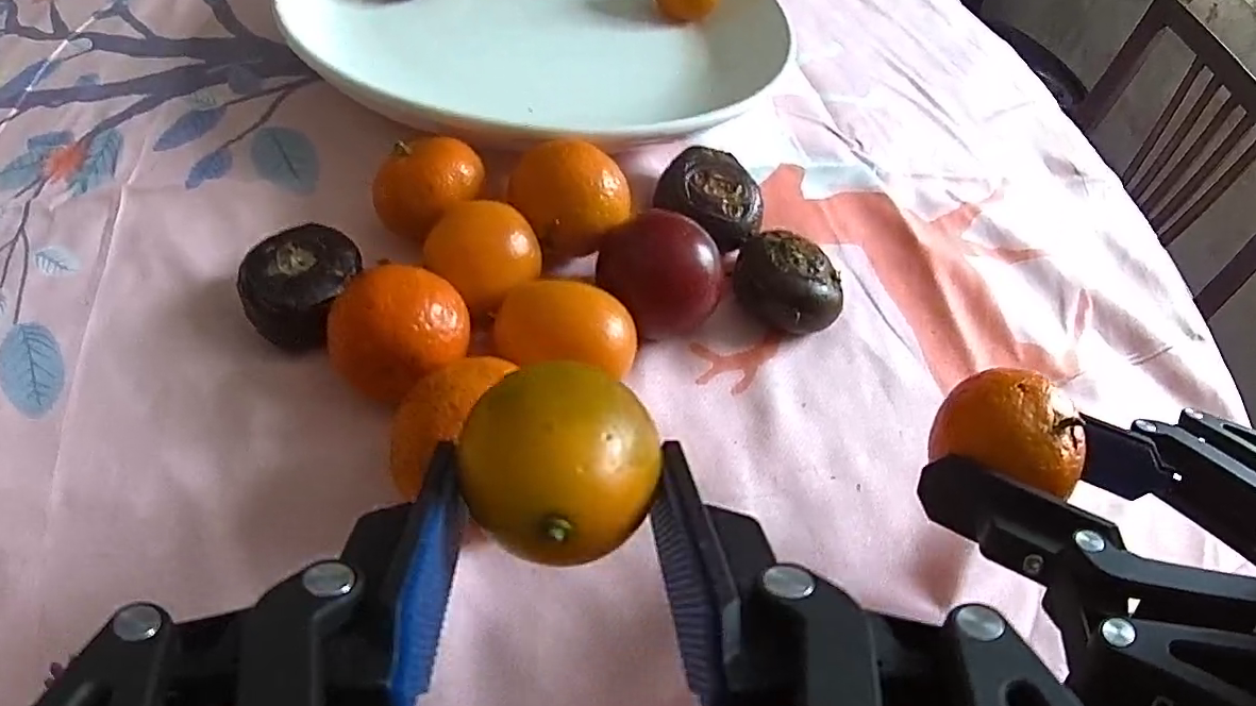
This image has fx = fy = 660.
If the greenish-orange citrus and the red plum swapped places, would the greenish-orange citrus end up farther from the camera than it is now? yes
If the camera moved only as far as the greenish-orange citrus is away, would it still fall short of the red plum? yes
